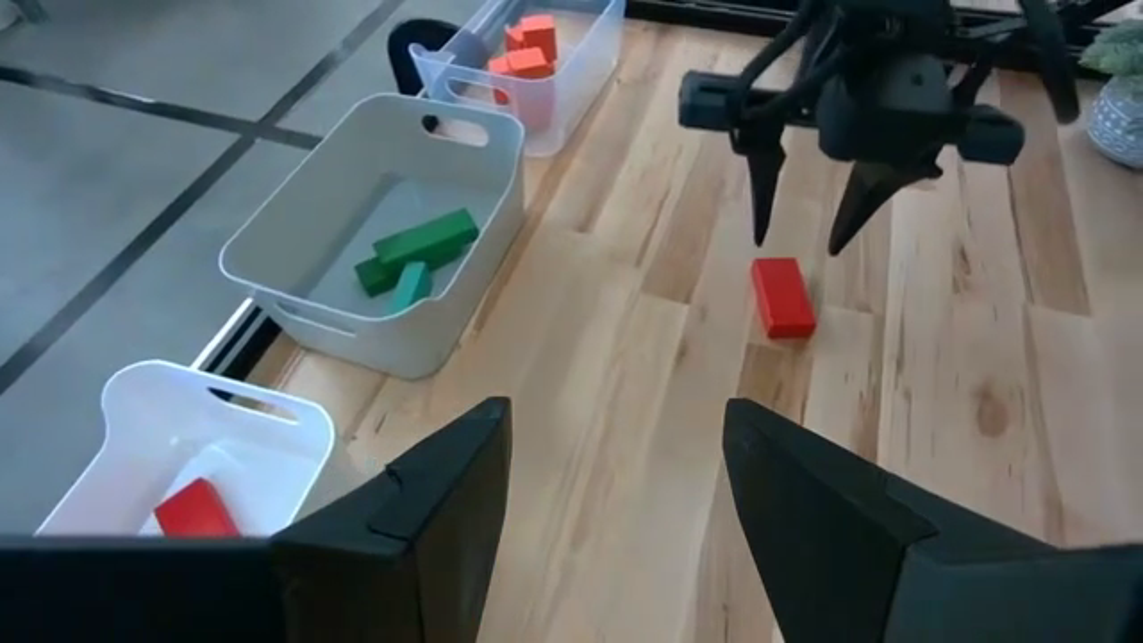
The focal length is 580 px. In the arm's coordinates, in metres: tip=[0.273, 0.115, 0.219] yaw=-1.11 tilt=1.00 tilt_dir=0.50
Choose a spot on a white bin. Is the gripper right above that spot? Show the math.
White bin: pixel (386, 175)
Spot straight below the gripper: (622, 638)
Gap right in the image ~ -0.183 m
Gap up in the image ~ 0.343 m
Image right, in the arm's axes = (cos(yaw), sin(yaw)) = (cos(-1.11), sin(-1.11)) = (0.445, -0.896)
Image up, in the arm's axes = (-sin(yaw), cos(yaw)) = (0.896, 0.445)
Move = gap right * image right + gap up * image up = -0.183 * (0.445, -0.896) + 0.343 * (0.896, 0.445) = (0.226, 0.317) m
Target = tip + move = (0.273, 0.115) + (0.226, 0.317) = (0.499, 0.432) m
Length of the move = sqrt(0.226**2 + 0.317**2) = 0.389 m
Lined up (within 0.02 m)? 0.389 >= 0.02, so no
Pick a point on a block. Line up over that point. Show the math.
Block: pixel (779, 286)
Spot straight below the gripper: (622, 638)
Gap right in the image ~ 0.120 m
Gap up in the image ~ 0.217 m
Image right, in the arm's axes = (cos(yaw), sin(yaw)) = (cos(-1.11), sin(-1.11)) = (0.445, -0.896)
Image up, in the arm's axes = (-sin(yaw), cos(yaw)) = (0.896, 0.445)
Move = gap right * image right + gap up * image up = 0.120 * (0.445, -0.896) + 0.217 * (0.896, 0.445) = (0.248, -0.011) m
Target = tip + move = (0.273, 0.115) + (0.248, -0.011) = (0.521, 0.104) m
Length of the move = sqrt(0.248**2 + (-0.011)**2) = 0.248 m
Lined up before moving (within 0.02 m)? 0.248 >= 0.02, so no
